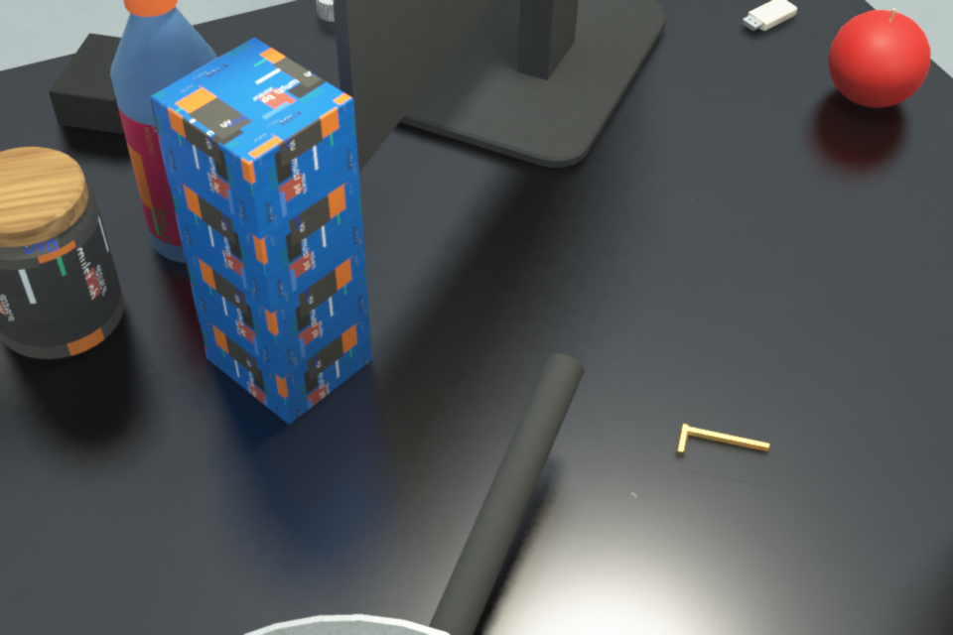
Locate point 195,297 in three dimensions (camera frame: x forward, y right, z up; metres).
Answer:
(0.746, -0.164, 0.012)

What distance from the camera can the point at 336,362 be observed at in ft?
2.491

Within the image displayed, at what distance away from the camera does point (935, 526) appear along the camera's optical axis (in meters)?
0.716

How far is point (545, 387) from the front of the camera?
2.254ft

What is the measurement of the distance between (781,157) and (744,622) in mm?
381

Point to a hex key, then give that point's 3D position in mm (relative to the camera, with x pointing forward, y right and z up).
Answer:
(716,438), at (750, 140, -71)

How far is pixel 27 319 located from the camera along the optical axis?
754 mm

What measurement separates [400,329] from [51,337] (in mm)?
211

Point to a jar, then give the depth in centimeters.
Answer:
(53,258), 72.4 centimeters

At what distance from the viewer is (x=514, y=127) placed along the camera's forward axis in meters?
0.927

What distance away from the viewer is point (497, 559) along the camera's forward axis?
0.641 m

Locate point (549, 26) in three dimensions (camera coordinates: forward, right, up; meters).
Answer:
(0.929, 0.053, 0.211)

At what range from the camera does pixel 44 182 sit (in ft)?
2.396

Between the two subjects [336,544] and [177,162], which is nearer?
[177,162]

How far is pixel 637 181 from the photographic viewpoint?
2.969 feet

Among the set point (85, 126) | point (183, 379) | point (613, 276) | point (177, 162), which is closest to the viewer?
point (177, 162)

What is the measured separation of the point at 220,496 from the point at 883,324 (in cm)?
42.5

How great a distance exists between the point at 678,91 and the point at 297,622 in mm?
533

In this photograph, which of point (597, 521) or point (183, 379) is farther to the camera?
point (183, 379)
